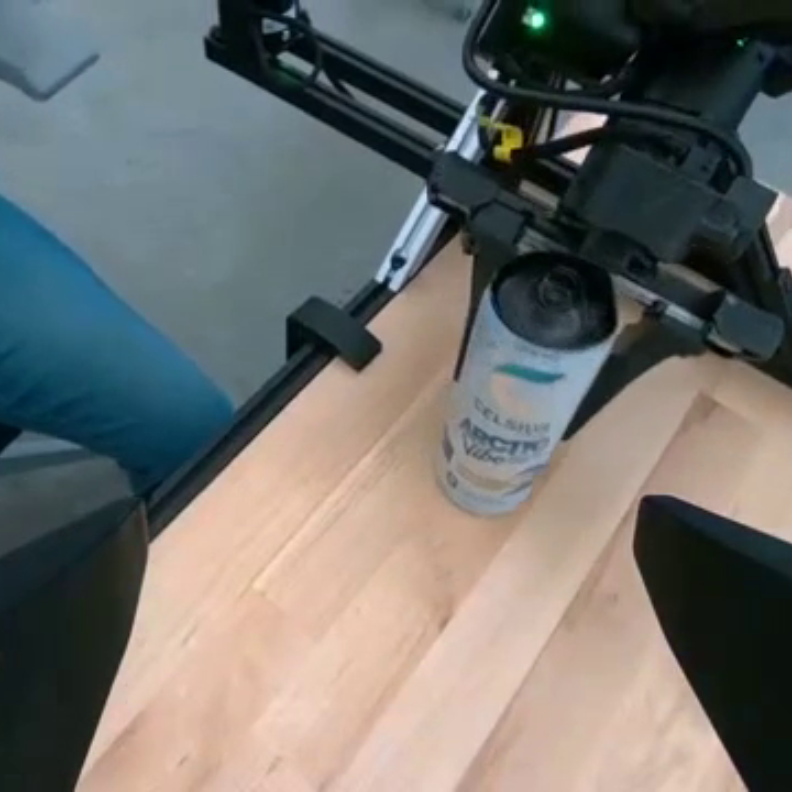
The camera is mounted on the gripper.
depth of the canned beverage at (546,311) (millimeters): 289
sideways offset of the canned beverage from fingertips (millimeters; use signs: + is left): -76
